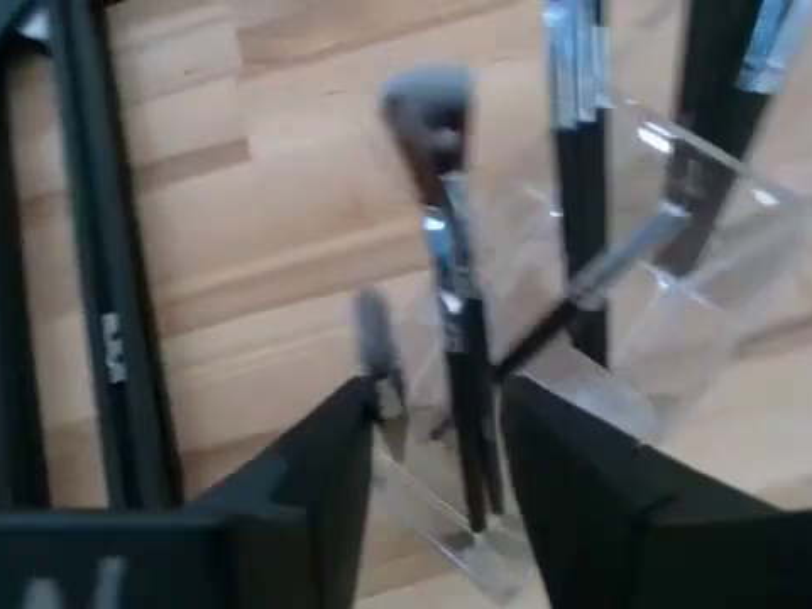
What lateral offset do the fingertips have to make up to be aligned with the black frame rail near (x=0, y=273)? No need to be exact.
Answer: The sideways correction needed to align the end effector with the black frame rail near (x=0, y=273) is 17 centimeters left.
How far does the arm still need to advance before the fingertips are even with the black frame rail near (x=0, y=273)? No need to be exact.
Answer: The remaining forward travel before the fingers are even with the black frame rail near (x=0, y=273) is 12 centimeters.
